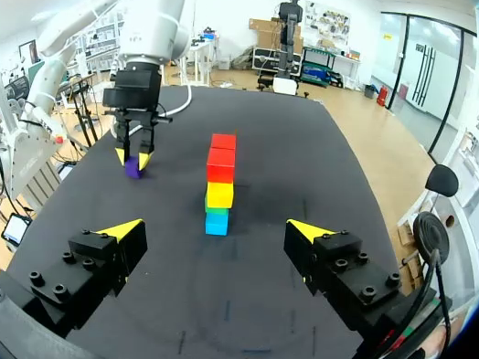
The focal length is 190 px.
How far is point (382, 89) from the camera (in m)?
2.910
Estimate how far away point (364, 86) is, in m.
3.456
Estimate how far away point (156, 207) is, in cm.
29.8
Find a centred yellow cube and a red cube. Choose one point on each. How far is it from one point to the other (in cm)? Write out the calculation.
Centred yellow cube: pixel (219, 193), depth ≈ 22.7 cm
Red cube: pixel (221, 159), depth ≈ 22.1 cm
Difference across the image ≈ 4.0 cm
Depth difference = 22.7 - 22.1 = 0.6 cm
Total distance = √(difference across the image² + depth difference²) = √(4.0² + 0.6²) = 4.0 cm
